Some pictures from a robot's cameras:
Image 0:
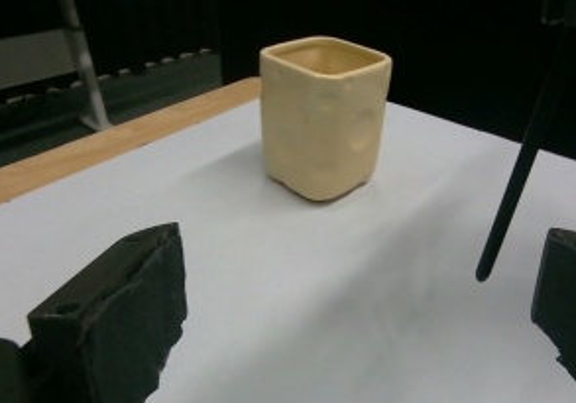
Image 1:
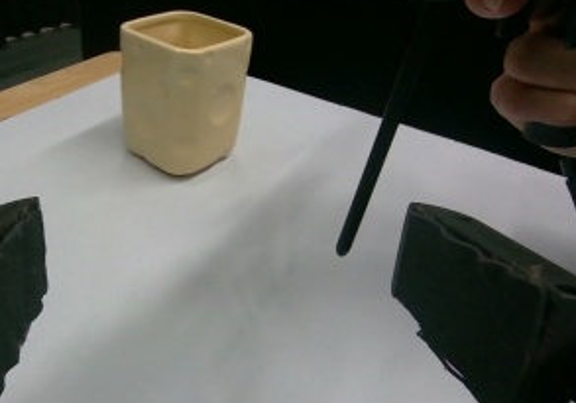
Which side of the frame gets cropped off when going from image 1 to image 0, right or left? right
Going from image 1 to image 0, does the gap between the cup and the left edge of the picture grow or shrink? grow
